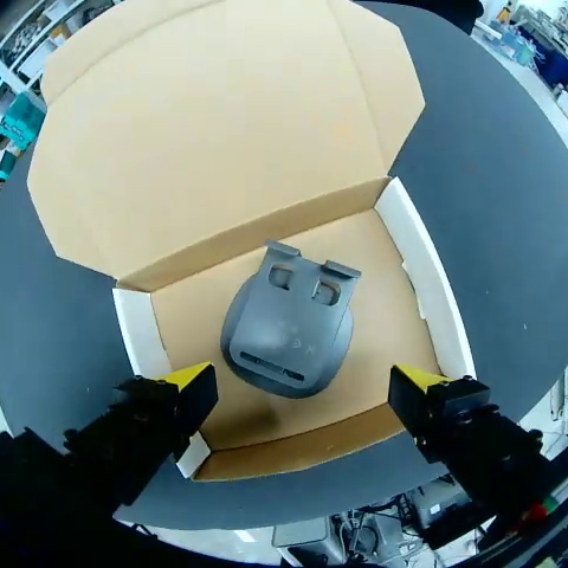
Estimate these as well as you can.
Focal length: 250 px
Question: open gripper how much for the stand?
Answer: About 8.2cm.

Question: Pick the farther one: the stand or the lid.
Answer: The stand.

